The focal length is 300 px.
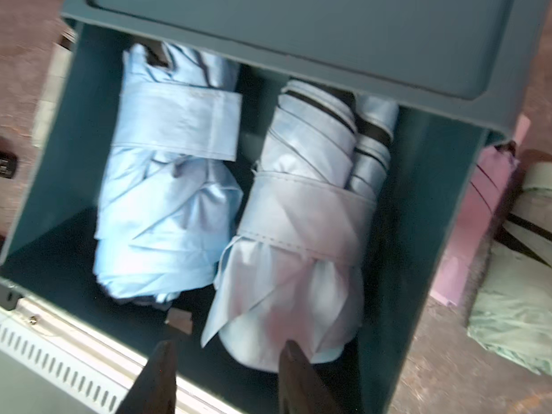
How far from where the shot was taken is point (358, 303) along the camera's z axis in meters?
0.157

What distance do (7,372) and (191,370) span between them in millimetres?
382

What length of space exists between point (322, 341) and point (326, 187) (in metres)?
0.064

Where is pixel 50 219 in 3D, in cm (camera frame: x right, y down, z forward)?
(-12.9, 0.7, 15.4)

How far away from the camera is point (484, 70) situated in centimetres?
11.6

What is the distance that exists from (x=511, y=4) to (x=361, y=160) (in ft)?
0.226

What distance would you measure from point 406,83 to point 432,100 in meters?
0.010

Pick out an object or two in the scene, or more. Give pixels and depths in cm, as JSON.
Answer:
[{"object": "pink umbrella", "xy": [483, 200], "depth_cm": 30.1}]

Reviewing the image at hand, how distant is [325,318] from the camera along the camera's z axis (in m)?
0.142

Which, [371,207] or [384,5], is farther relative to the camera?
[371,207]

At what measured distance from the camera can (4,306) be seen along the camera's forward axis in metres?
0.329

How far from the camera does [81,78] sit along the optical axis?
0.443 feet

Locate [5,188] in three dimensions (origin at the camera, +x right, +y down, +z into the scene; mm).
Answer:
(-359, -22, 343)

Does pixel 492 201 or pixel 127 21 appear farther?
pixel 492 201

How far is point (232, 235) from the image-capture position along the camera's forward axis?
0.511ft

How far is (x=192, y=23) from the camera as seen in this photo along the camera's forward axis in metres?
0.118

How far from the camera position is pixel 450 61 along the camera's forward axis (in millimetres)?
116

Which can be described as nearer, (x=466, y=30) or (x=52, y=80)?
(x=466, y=30)
